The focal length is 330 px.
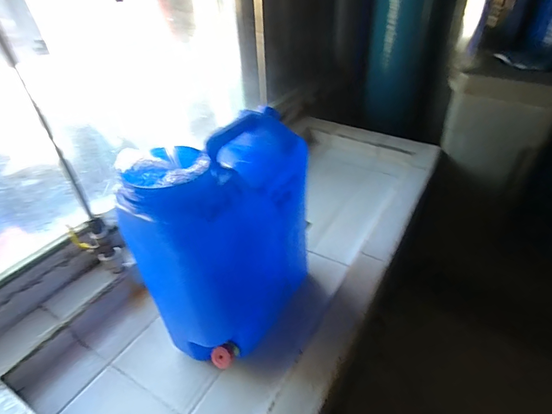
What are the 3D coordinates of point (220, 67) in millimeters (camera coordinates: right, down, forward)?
(-327, -844, 2051)

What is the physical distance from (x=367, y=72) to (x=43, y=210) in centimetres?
131.1

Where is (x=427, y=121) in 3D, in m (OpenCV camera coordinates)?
(0.647, -0.361, 1.343)

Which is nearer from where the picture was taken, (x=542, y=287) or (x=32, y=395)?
(x=32, y=395)

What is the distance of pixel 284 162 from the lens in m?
0.572

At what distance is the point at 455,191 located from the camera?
1.236 meters

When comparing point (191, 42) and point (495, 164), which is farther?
point (191, 42)

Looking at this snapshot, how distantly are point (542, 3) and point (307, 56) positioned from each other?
0.938m

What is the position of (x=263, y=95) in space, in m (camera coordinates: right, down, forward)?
(-0.033, -0.340, 1.015)

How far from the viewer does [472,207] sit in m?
1.223

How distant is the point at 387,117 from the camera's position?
1.475 m

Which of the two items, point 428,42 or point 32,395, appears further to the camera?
point 428,42

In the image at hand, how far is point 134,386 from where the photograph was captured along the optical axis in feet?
2.101

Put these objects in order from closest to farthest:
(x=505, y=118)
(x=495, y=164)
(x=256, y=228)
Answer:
1. (x=256, y=228)
2. (x=505, y=118)
3. (x=495, y=164)

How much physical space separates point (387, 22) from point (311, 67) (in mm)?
473

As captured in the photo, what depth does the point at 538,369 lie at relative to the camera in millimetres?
1296

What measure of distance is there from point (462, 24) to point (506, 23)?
141 millimetres

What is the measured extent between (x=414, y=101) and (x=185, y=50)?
4.378 ft

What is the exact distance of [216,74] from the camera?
2.059 meters

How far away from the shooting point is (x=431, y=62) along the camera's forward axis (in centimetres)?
125.1

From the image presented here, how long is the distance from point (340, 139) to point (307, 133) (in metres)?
0.139

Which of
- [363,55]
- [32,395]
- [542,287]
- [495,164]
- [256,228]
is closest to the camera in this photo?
[256,228]

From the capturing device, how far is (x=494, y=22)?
1.083 m
